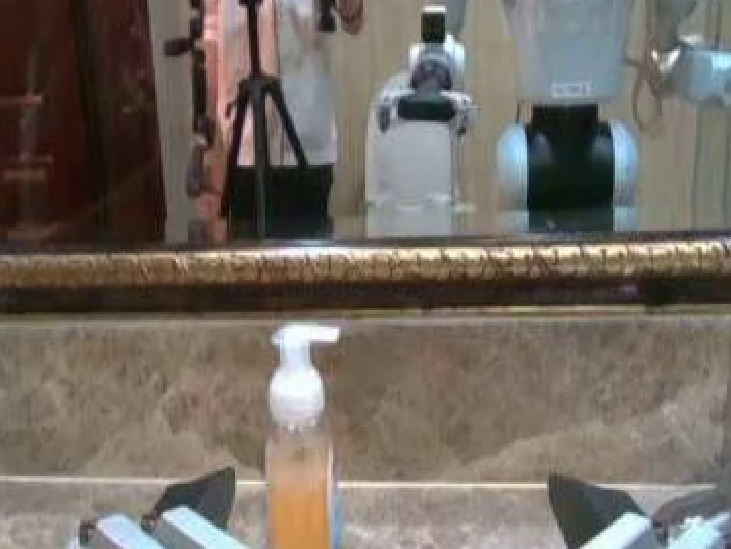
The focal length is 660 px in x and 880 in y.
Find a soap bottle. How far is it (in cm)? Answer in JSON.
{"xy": [303, 503], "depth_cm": 48.1}
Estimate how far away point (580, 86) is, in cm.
117.0
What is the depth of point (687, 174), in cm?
267.3
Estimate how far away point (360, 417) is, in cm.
59.7
